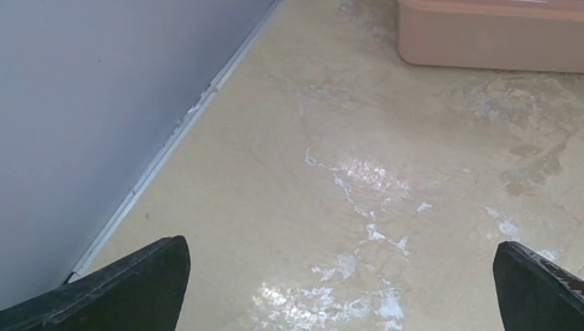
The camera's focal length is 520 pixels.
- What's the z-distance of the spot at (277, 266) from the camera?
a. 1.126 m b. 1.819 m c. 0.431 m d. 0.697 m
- c
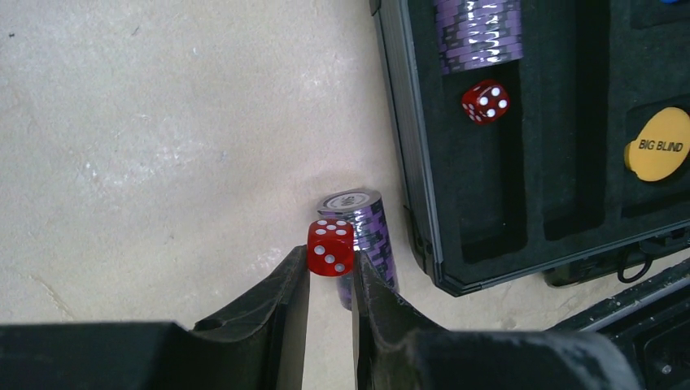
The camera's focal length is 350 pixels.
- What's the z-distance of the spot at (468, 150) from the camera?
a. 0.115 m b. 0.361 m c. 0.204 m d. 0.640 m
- c
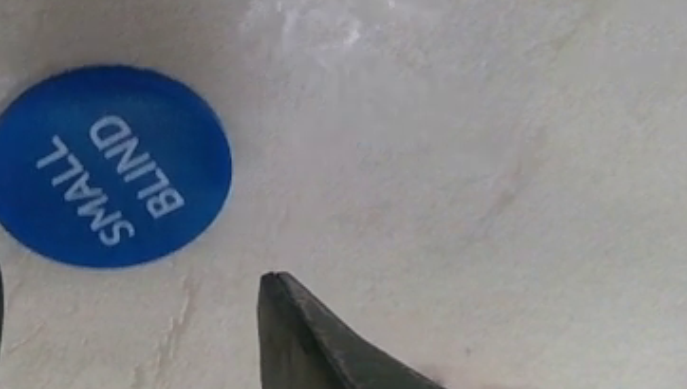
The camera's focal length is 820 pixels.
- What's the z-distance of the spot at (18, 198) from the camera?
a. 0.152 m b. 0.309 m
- a
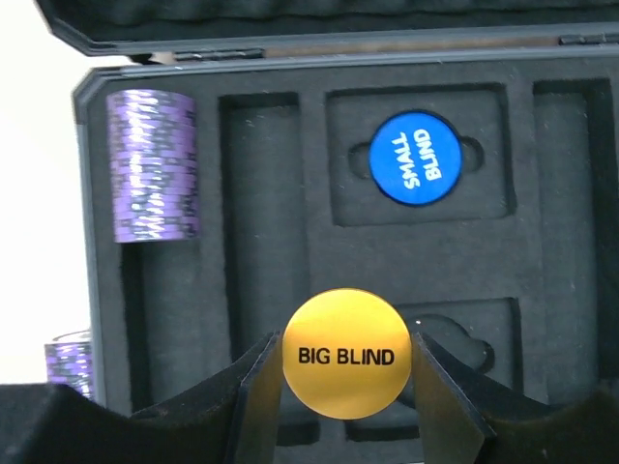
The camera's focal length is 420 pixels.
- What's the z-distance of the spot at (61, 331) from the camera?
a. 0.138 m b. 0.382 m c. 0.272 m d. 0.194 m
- c
